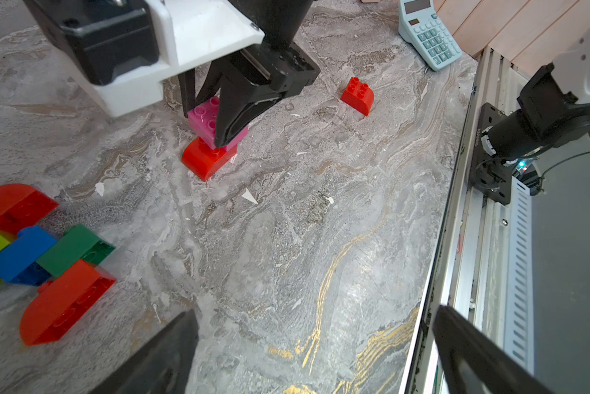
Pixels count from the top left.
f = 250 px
Centering the tool tip on the blue brick at [26, 243] calls for a sideways translation of 19.7 centimetres to the left.
Centering the tool tip on the pink brick at [204, 115] calls for a sideways translation of 9.6 centimetres to the left.
Centering the tool tip on the dark green brick at [79, 245] calls for a sideways translation of 16.9 centimetres to the left.
The gripper's remaining advance to be level with the dark green brick at [79, 245] is 7.5 centimetres.
The blue brick at [26, 243] lies ahead of the gripper tips, along the gripper axis, by 6.9 centimetres.
Along the tool axis, the pink brick at [204, 115] sits beyond the tool tip by 15.0 centimetres.
